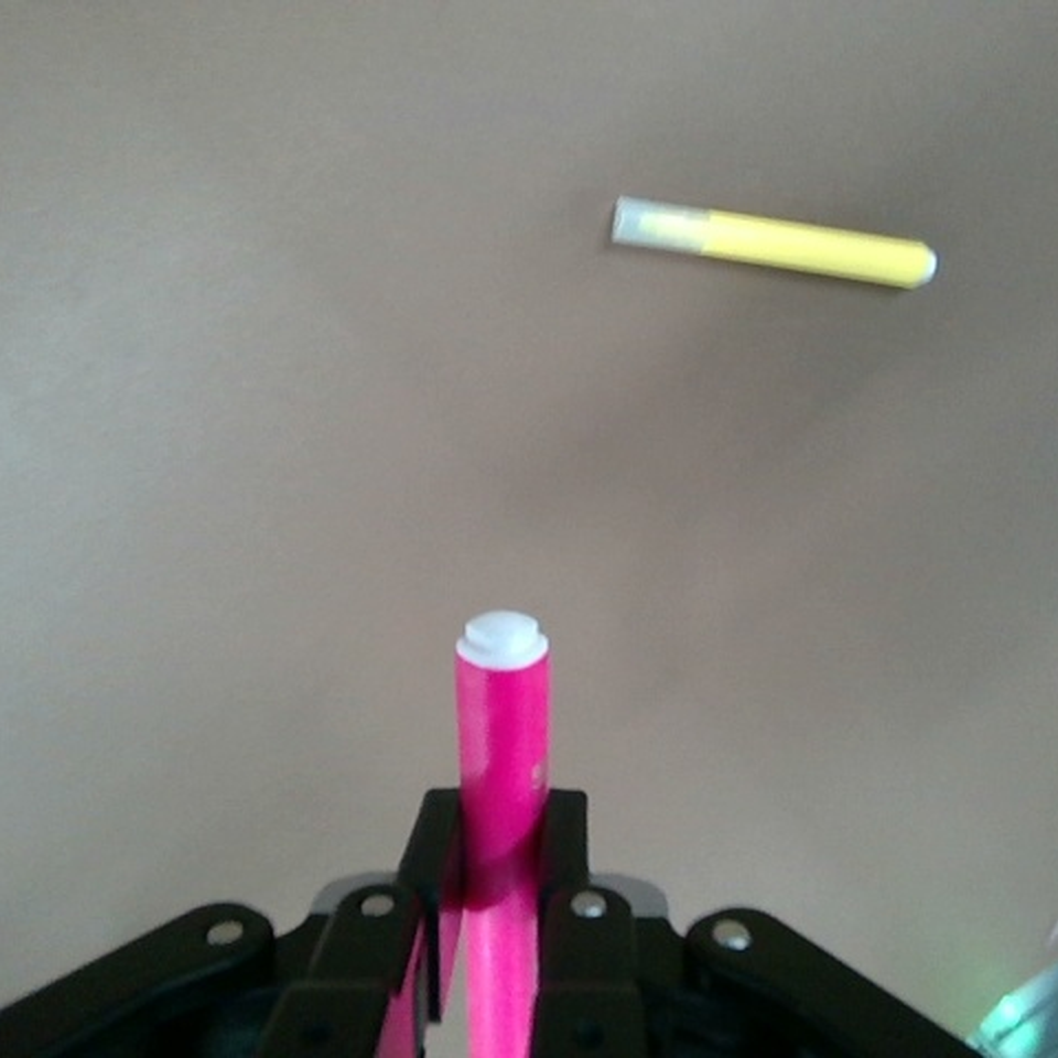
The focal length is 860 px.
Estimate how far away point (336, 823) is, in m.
0.396
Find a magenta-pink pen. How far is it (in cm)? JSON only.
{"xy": [503, 651], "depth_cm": 13.2}
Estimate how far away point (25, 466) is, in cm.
32.5
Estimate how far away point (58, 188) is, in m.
0.298
